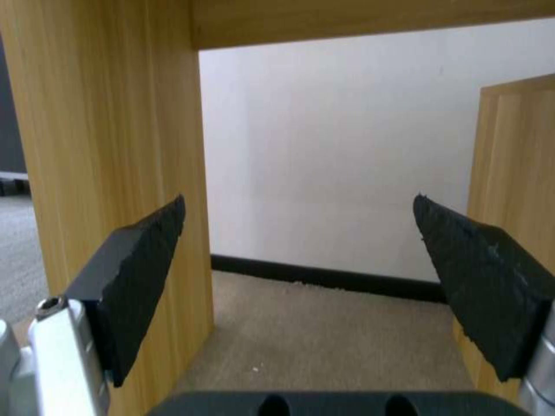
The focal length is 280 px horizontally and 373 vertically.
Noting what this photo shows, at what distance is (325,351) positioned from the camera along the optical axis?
70.9cm

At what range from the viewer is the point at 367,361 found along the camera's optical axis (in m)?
0.68

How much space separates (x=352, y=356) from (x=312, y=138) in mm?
486

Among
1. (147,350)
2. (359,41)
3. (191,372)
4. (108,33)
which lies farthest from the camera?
(359,41)

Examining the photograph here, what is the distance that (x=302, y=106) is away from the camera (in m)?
0.87

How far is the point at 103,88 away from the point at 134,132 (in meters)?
0.07

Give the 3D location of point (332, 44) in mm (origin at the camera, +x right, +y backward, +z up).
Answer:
(159, -818, 356)

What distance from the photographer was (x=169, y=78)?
0.56 metres

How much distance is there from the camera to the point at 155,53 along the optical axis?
51.8 centimetres

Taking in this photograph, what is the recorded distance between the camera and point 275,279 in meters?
0.99

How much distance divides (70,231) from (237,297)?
587 mm

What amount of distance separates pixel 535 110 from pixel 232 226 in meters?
0.83

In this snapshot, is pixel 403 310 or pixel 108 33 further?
pixel 403 310

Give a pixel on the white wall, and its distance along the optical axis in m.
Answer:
(335,156), 0.876 m

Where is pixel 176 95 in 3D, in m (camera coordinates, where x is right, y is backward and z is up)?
(-0.212, -0.580, 0.173)

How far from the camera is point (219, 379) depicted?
64.4cm

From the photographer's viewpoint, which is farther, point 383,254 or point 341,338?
point 383,254

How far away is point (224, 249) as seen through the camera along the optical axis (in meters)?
1.04

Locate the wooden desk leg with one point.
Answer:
(110, 144)
